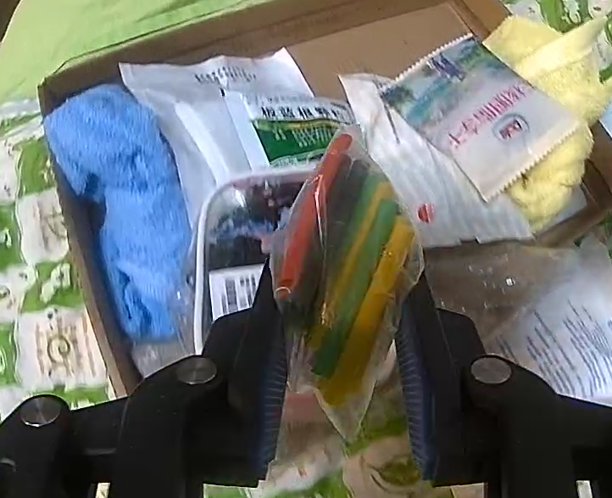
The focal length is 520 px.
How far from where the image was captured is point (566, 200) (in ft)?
0.82

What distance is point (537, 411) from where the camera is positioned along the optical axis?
70mm

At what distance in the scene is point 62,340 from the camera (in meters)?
0.25

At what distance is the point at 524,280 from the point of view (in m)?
0.22

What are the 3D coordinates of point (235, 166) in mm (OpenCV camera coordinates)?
(-32, -37, 234)

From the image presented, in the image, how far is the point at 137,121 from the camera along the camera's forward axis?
8.61 inches

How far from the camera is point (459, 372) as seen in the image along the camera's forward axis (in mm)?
83

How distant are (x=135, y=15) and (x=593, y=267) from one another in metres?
0.36

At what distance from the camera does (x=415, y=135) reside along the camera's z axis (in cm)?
25.5

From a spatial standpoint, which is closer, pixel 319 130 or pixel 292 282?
pixel 292 282

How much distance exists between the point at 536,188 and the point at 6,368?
288 mm

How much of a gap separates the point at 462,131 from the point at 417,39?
13.0 centimetres

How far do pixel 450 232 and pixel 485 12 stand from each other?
0.618 feet

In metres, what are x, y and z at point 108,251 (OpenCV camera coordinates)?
(-0.096, 0.004, 0.244)

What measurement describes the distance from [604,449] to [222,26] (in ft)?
0.95

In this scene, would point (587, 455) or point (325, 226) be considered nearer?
point (587, 455)

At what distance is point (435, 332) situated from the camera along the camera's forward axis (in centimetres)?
9.3

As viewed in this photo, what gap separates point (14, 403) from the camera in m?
0.23

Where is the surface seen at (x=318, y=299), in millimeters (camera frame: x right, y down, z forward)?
(2, 11, 109)

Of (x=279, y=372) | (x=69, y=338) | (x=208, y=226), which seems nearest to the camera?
(x=279, y=372)

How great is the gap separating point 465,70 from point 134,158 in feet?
0.56

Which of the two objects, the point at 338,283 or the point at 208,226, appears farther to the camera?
the point at 208,226

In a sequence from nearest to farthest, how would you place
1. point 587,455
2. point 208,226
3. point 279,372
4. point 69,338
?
point 587,455 < point 279,372 < point 208,226 < point 69,338
